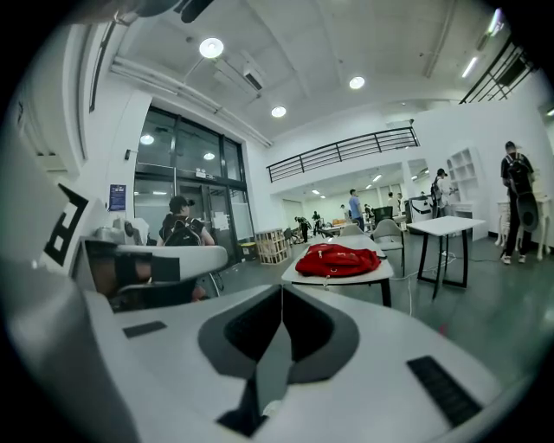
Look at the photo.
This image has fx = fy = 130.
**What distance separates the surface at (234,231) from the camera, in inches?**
Around 151.6 in

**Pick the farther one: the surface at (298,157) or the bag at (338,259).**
The surface at (298,157)

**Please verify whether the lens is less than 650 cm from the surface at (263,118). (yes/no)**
Yes

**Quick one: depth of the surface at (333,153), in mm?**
Around 4202 mm

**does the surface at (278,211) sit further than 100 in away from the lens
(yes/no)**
Yes

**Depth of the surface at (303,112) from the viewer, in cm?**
Around 400.5 cm

